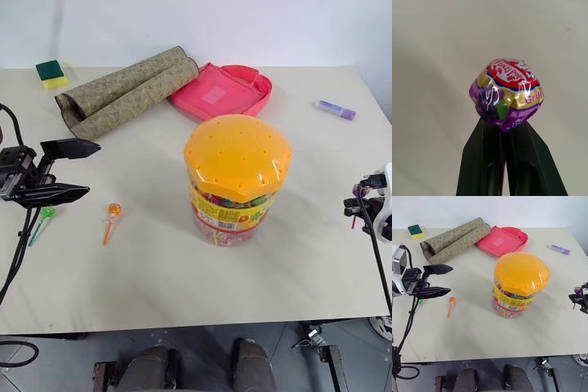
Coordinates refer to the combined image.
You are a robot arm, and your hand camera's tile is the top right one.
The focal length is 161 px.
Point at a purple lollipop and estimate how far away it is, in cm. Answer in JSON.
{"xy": [506, 95], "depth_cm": 6.4}
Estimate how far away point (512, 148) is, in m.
0.065
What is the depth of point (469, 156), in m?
0.062
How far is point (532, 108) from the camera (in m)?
0.067
